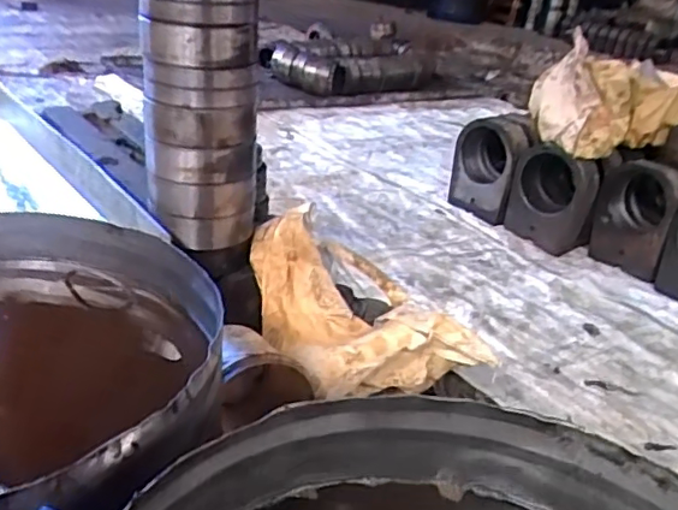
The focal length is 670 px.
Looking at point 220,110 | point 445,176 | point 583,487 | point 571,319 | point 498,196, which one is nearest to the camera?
point 583,487

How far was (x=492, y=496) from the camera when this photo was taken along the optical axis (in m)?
0.625

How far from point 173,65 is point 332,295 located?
412 millimetres

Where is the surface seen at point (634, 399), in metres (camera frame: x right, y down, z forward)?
(0.516, 0.253, 1.175)

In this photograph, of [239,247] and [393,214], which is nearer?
[239,247]

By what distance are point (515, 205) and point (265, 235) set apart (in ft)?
2.247

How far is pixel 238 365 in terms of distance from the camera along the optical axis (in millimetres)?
824

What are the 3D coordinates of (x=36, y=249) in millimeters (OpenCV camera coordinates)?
(-387, -7, 861)

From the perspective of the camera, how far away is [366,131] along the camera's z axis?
1911mm

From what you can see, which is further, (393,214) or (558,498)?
(393,214)

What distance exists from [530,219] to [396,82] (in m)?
0.797

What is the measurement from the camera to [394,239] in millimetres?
1507

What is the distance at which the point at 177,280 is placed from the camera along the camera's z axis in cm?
80.9

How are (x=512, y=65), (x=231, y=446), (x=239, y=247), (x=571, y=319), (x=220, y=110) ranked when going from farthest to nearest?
(x=512, y=65)
(x=571, y=319)
(x=239, y=247)
(x=220, y=110)
(x=231, y=446)

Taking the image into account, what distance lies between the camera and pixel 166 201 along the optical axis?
1080 millimetres

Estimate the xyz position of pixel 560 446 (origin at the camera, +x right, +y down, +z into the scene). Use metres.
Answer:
(0.194, 0.167, 0.587)

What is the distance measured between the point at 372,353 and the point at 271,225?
29.2 cm

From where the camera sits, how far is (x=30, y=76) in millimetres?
2449

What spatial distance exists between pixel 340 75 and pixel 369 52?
0.244m

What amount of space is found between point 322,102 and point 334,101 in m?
0.039

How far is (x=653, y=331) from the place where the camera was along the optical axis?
1.326m

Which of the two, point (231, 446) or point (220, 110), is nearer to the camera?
point (231, 446)

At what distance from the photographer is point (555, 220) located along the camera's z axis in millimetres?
1503
